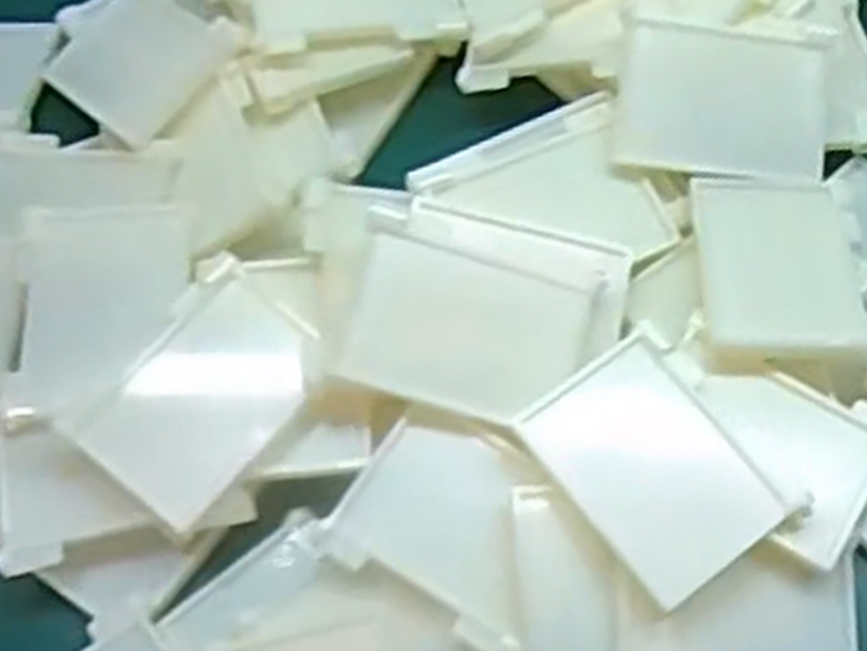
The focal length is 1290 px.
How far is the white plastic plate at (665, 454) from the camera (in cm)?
33.3
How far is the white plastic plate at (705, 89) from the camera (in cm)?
38.4
